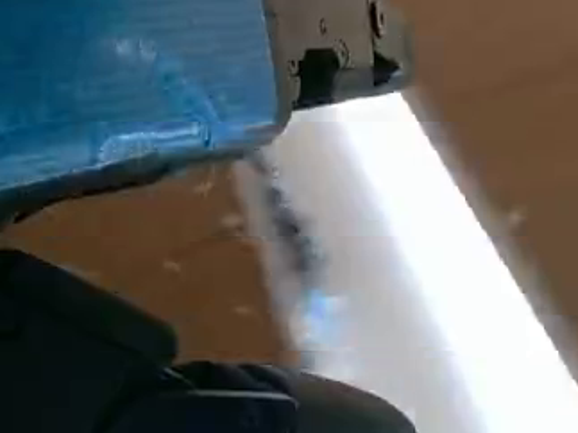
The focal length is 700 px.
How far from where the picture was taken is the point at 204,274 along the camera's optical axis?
2229 millimetres

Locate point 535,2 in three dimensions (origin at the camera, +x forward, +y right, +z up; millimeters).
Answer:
(2563, 874, 750)

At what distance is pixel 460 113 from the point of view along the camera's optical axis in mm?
2364

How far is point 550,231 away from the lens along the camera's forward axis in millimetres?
1976

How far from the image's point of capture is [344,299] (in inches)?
92.01

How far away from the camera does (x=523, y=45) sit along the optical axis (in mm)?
2452

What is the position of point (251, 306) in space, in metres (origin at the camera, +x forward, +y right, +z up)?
(2.109, -0.113, -0.275)

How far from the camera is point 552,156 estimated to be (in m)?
2.130

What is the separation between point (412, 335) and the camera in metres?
2.171

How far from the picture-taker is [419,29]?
268.1cm

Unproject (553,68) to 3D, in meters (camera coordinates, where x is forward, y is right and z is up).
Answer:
(2.345, 0.866, 0.478)

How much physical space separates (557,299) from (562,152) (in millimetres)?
510

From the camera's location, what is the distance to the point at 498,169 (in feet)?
7.130
